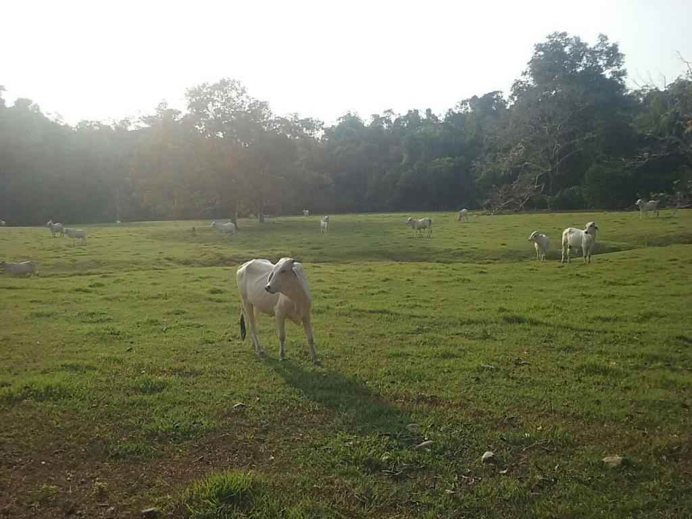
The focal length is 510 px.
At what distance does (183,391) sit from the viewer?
23.2 ft

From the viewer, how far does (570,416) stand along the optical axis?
20.4 ft

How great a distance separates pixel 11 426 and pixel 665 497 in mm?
6909

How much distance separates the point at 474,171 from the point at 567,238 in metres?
50.9

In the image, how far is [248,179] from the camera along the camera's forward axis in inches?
1780

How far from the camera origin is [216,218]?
216ft

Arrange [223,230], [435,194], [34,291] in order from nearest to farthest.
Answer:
[34,291], [223,230], [435,194]

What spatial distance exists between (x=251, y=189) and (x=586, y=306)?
36.6 metres

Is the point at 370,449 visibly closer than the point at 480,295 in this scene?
Yes

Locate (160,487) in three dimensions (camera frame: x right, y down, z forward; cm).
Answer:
(-172, 212, 473)

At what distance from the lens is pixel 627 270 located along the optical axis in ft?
59.8

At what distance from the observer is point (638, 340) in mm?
9609

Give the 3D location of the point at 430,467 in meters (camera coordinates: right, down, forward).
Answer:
(0.84, 2.07, 5.08)

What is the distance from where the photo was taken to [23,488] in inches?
186

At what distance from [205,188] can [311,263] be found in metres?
24.2

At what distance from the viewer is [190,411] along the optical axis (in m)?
6.39

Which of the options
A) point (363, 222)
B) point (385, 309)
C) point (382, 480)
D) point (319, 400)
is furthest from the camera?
point (363, 222)

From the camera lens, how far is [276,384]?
24.5 ft

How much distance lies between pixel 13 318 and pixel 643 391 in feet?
42.9

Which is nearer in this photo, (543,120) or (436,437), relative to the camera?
(436,437)

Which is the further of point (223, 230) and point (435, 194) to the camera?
point (435, 194)

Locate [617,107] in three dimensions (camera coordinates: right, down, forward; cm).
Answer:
(3203, -1799, 6022)

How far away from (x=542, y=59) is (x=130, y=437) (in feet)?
232
